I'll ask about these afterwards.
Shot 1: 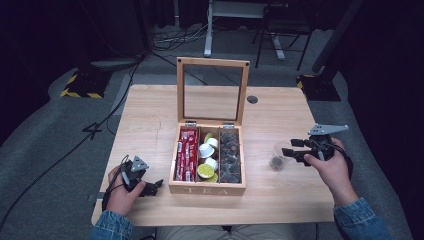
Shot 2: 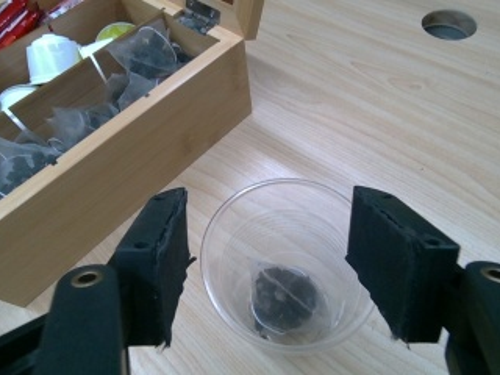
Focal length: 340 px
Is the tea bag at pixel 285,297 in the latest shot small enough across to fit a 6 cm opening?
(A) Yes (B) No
(A) Yes

